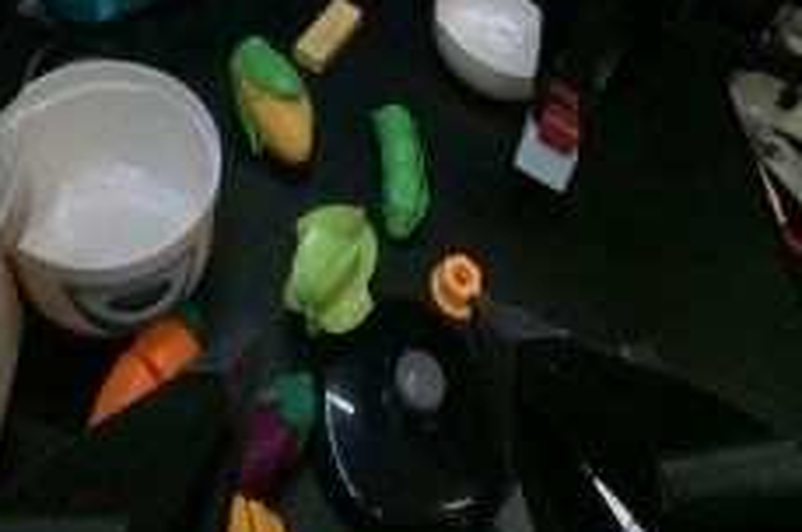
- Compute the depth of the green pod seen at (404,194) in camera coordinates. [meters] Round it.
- Roughly 0.36 meters.
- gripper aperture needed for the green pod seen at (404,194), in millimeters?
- 28 millimeters wide.
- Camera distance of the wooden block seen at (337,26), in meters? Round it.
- I'd say 0.46 meters.
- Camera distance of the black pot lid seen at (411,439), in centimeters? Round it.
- The camera is 28 centimeters from the black pot lid seen at (411,439).
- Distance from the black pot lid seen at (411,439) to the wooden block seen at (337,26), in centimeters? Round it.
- Best guess: 28 centimeters.
